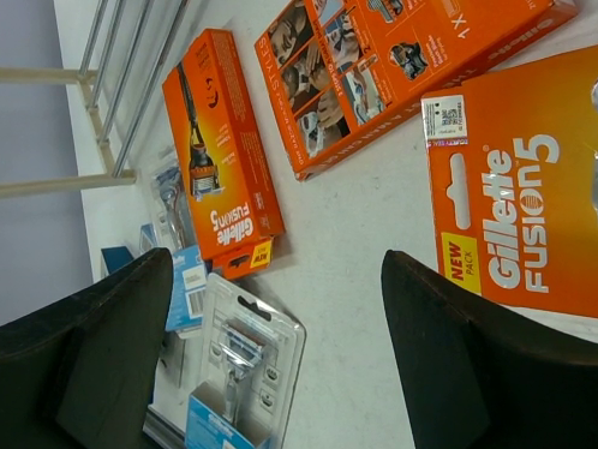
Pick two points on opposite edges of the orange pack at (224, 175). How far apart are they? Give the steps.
True size ≈ 19.6 cm
Edges: (190, 47), (251, 272)
Size in pixels = √((251 - 190)² + (272 - 47)²) = 233 px
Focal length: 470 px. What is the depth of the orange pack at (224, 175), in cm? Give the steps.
Distance = focal length × true size / size in pixels = 470 × 19.6 / 233 = 39.5 cm
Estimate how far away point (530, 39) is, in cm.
19.9
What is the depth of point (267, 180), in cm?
36.6
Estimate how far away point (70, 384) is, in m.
0.08
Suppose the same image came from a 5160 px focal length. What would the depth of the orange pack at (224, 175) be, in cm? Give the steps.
Distance = focal length × true size / size in pixels = 5160 × 19.6 / 233 = 434.1 cm
